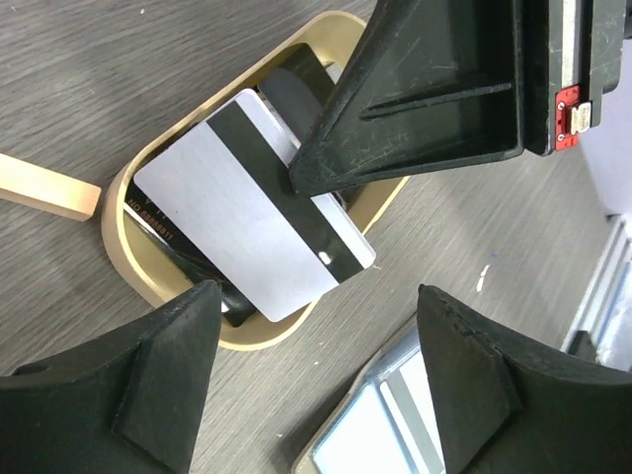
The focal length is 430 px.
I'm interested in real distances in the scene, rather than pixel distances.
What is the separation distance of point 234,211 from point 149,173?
3.3 centimetres

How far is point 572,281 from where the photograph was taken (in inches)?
18.82

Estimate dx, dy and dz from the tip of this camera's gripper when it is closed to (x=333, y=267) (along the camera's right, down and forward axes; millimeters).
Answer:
(6, -7, 25)

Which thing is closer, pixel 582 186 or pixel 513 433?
pixel 513 433

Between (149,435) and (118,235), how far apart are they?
8.7 centimetres

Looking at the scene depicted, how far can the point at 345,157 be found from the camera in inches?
5.88

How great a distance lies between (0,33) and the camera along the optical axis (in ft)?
0.570

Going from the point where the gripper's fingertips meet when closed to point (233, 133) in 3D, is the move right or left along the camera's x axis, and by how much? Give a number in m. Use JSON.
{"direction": "left", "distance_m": 0.029}

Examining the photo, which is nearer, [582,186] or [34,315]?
[34,315]

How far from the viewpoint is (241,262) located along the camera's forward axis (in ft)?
0.561

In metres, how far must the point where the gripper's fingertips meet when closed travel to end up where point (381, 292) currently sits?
0.152

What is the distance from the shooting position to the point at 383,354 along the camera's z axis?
283mm

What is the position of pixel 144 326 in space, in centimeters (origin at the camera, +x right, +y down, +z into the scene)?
(-4.0, 2.1, 10.0)

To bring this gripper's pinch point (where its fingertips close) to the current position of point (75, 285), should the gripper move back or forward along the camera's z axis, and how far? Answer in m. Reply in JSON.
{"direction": "forward", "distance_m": 0.034}

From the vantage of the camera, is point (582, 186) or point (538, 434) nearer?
point (538, 434)

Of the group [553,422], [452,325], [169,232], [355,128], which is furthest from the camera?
[169,232]

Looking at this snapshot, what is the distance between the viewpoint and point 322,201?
162mm

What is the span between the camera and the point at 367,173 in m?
0.152

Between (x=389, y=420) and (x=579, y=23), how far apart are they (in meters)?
0.231

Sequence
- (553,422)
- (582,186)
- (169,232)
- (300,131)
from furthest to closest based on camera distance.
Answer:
(582,186)
(300,131)
(169,232)
(553,422)

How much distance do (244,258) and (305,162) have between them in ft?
0.156

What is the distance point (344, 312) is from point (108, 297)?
0.138 meters

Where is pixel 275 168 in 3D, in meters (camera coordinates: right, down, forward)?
(-0.015, -0.025, 0.155)

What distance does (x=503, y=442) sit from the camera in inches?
3.05

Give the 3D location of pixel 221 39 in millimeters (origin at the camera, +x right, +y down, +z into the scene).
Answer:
(-51, -108, 233)

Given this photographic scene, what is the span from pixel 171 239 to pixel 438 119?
0.127 meters

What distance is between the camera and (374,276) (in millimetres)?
291
